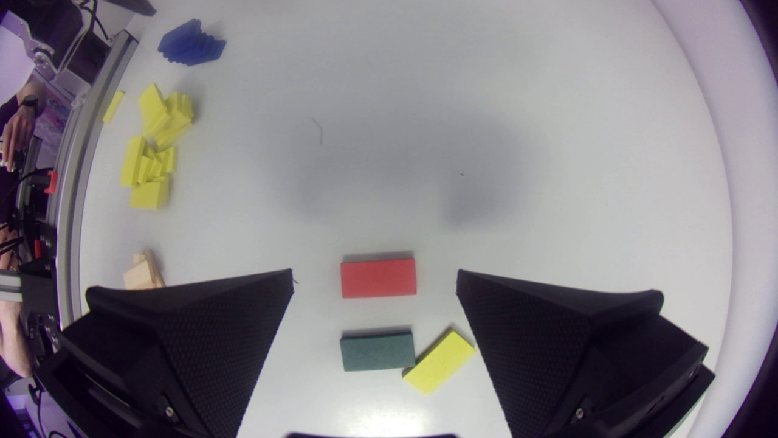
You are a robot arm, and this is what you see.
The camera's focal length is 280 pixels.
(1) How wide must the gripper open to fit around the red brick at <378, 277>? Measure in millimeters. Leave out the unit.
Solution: 20
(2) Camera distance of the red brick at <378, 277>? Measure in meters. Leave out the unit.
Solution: 0.151
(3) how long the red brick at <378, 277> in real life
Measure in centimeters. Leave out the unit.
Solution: 4.1
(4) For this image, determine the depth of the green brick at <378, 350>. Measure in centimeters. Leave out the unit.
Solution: 14.3
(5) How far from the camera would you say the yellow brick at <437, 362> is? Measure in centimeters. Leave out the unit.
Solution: 13.9
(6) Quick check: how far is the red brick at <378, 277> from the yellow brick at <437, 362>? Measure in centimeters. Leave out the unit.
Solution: 6.2
